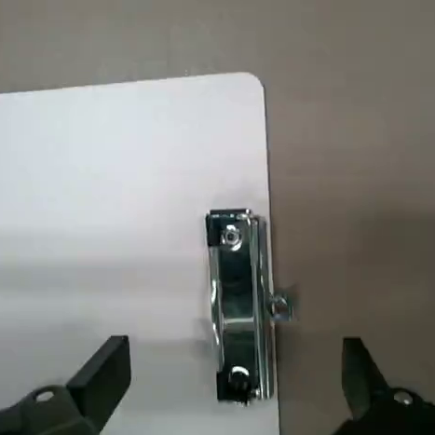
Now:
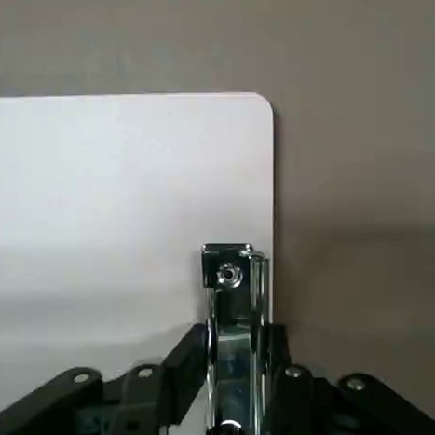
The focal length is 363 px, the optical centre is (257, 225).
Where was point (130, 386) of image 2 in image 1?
on the gripper
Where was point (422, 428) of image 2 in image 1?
on the gripper
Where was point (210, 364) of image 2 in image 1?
moved
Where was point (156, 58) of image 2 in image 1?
[197, 21]
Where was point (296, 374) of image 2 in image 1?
on the gripper
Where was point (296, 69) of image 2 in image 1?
[334, 30]
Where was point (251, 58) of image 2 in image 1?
[290, 20]
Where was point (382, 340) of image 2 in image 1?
[411, 296]
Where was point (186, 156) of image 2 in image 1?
[226, 116]
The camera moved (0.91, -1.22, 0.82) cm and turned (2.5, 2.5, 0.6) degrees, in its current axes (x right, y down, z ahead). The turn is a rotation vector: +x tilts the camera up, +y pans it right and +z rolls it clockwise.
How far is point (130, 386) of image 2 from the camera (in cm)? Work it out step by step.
In image 1: it moves with the camera, so can't triangulate
Depth ≈ 10.2 cm
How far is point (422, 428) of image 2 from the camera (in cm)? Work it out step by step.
In image 1: it moves with the camera, so can't triangulate
Depth ≈ 8.4 cm
